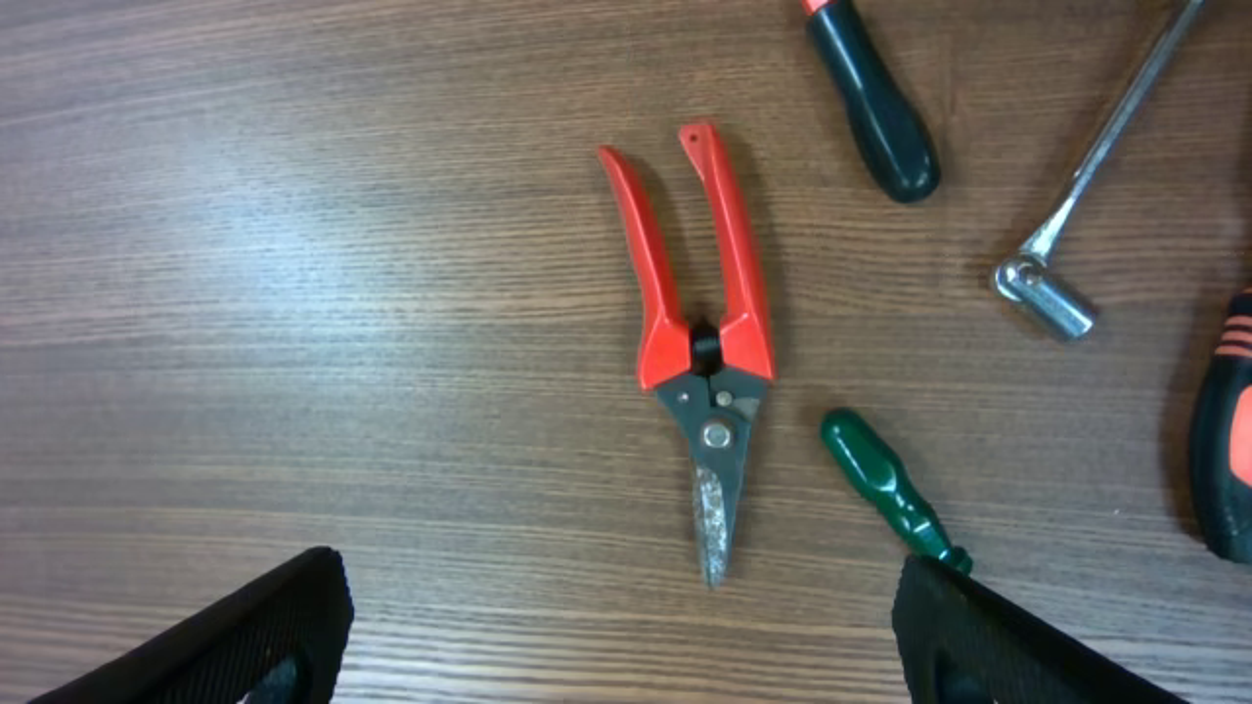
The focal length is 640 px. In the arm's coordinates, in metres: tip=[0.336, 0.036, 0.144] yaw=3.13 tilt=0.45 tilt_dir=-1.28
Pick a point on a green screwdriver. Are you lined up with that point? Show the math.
Green screwdriver: pixel (867, 458)
Going straight down, the gripper lands at: (676, 438)
Error right in the image ≈ 0.068 m
Error up in the image ≈ -0.003 m
Image right, in the arm's axes = (cos(yaw), sin(yaw)) = (cos(3.13), sin(3.13)) = (-1.000, 0.012)
Image up, in the arm's axes = (-sin(yaw), cos(yaw)) = (-0.012, -1.000)
Move = error right × image right + error up × image up = 0.068 × (-1.000, 0.012) + (-0.003) × (-0.012, -1.000) = (-0.068, 0.004) m
Target = tip + move = (0.336, 0.036) + (-0.068, 0.004) = (0.268, 0.040) m
Length of the move = √((-0.068)² + 0.004²) = 0.068 m
Lined up (within 0.02 m)? 0.068 ≥ 0.02, so no
